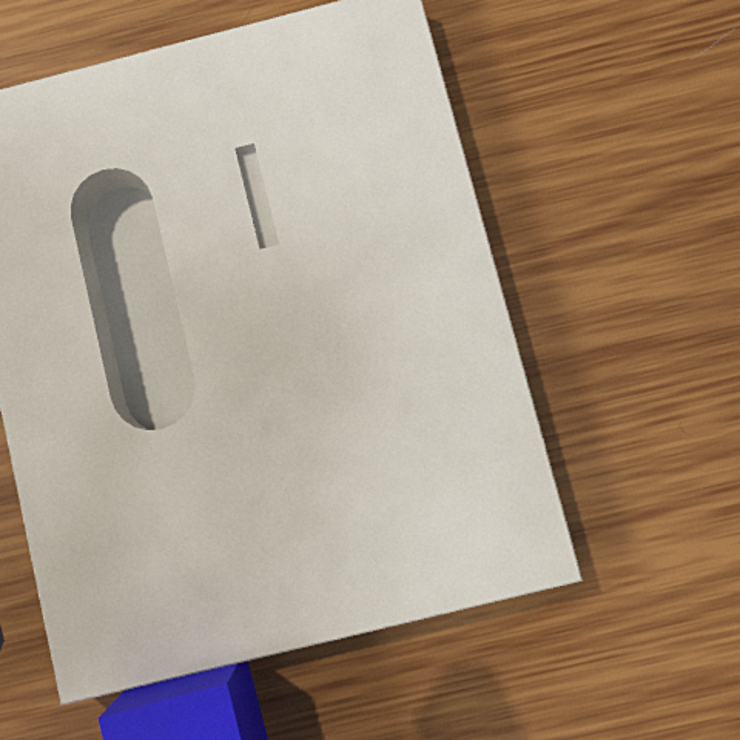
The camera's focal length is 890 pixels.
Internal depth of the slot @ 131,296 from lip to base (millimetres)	16 mm
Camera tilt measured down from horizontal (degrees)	84 deg
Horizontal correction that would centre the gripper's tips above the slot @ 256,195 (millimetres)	89 mm
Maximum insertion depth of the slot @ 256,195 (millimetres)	4 mm
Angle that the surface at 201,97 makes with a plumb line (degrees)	90 deg
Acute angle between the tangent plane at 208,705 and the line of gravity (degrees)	90 deg
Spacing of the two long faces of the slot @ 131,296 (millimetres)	23 mm
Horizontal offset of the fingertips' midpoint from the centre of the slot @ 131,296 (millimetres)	84 mm
